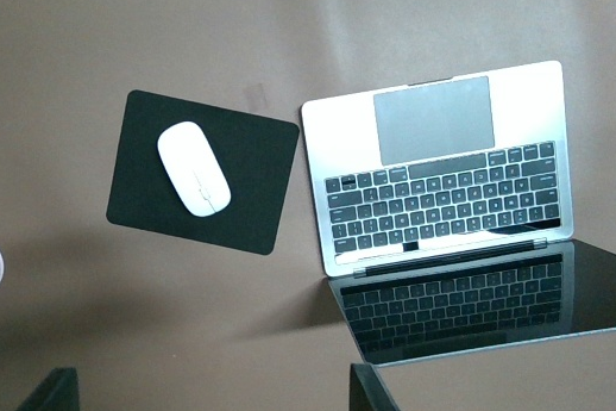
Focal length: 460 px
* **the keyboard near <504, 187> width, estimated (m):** 0.089
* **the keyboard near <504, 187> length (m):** 0.270
